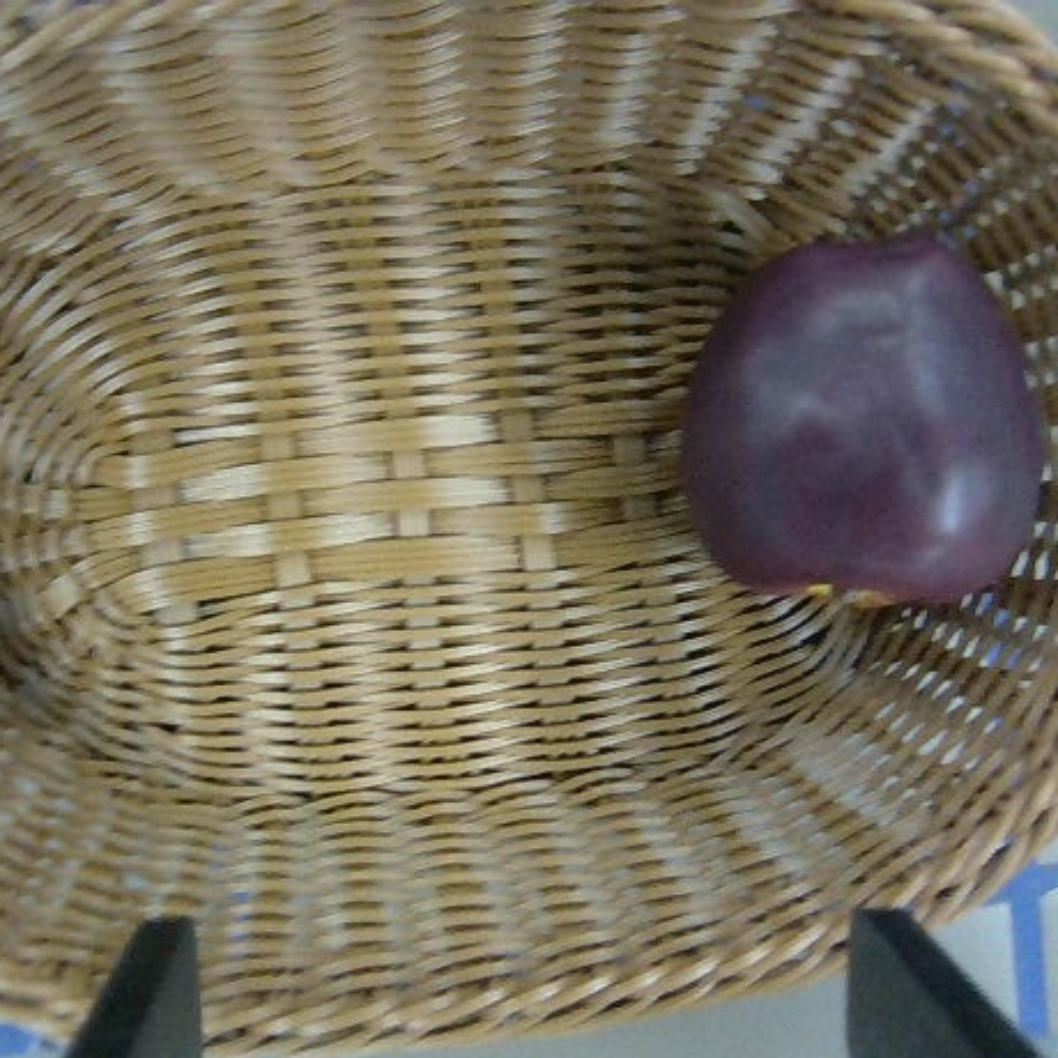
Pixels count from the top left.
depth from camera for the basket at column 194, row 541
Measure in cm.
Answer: Depth: 28.7 cm.
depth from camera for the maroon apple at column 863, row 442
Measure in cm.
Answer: Depth: 22.8 cm.
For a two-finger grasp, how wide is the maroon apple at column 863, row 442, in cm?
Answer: 7.5 cm wide.
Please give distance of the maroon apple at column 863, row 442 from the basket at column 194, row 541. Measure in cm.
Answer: 16.9 cm or so.
